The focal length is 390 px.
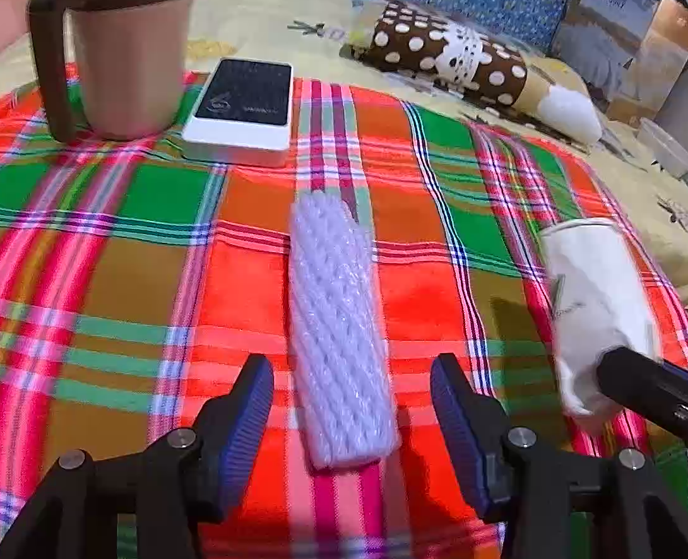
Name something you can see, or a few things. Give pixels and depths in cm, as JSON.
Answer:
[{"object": "white woven foam sleeve", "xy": [336, 324], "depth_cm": 14.3}, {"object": "cup", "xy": [593, 305], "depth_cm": 12.9}, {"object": "plaid cloth", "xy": [43, 261], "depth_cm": 14.3}, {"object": "printed box", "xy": [623, 33], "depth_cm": 76.1}, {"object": "white power bank", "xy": [242, 107], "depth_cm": 24.1}, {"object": "brown polka-dot pillow", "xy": [447, 59], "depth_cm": 55.7}]

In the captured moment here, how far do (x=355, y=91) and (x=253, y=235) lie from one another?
0.190 m

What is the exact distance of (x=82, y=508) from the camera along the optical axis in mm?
52

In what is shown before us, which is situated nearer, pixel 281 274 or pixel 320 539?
pixel 320 539

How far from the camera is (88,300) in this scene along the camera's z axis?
141 millimetres

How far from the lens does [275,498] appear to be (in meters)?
0.118

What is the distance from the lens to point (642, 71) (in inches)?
31.36

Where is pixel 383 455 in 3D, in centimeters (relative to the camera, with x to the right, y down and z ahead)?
(1.3, 6.1, 12.5)

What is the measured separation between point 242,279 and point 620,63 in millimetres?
1268

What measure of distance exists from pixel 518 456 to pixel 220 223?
0.164 metres

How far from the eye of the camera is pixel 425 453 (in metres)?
0.141

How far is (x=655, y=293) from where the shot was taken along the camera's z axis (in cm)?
24.2

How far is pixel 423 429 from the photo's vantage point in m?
0.147

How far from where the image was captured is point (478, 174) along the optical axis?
10.54 inches

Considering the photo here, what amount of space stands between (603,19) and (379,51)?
35.98 inches

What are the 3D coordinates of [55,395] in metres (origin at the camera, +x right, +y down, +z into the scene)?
(-0.109, 0.045, 0.113)

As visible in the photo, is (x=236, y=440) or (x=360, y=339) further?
(x=360, y=339)

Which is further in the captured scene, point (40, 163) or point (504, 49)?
point (504, 49)
